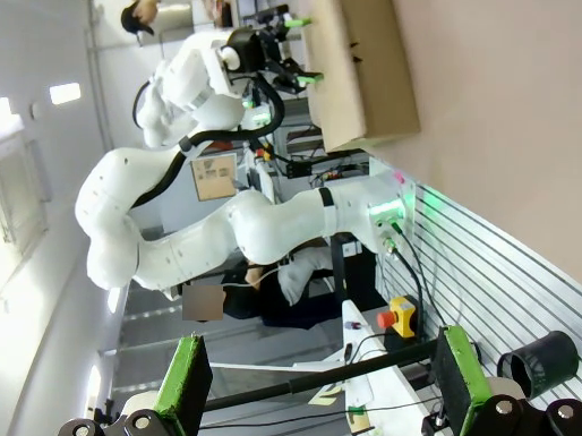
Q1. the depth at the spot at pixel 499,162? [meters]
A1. Around 0.403 meters

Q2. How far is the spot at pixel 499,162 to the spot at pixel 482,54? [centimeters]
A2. Around 11.7 centimeters

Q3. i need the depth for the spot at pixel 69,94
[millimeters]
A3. Around 4077 millimeters

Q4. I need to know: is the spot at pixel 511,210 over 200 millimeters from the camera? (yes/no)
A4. Yes

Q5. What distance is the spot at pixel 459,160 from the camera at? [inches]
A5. Around 18.8 inches

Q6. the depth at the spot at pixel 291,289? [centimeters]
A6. Around 287.6 centimeters

